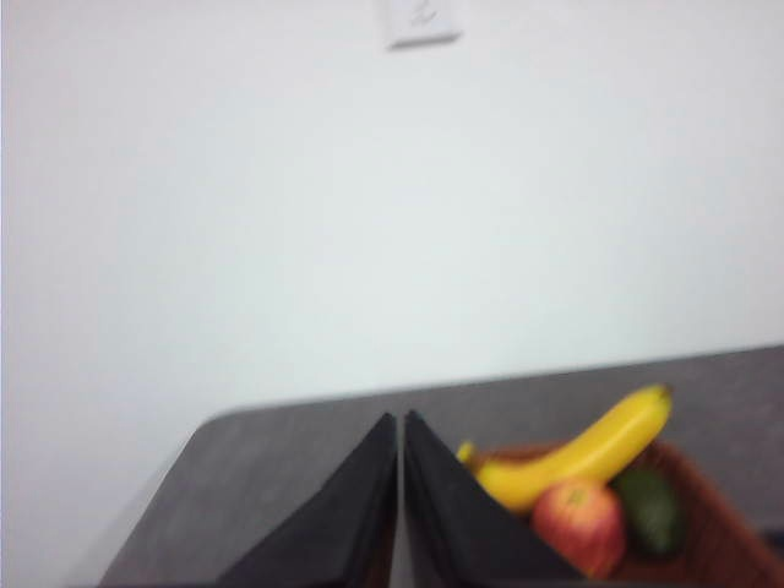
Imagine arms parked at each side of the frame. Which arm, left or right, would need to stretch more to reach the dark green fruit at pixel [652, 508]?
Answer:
Left
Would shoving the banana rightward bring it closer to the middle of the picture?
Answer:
No
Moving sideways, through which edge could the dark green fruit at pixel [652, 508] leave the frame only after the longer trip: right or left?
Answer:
Left
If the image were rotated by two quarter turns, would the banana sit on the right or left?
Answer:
Left
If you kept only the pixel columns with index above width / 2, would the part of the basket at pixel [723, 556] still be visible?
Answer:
Yes
